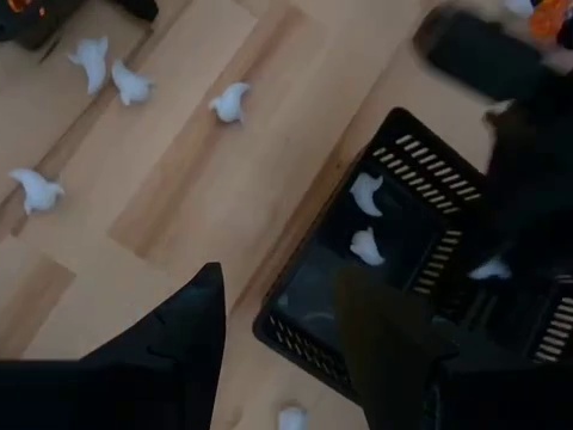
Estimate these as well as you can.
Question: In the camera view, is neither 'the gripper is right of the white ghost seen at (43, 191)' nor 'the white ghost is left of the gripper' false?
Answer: yes

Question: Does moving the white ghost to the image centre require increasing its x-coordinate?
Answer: yes

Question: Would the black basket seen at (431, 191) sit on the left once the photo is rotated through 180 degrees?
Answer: yes

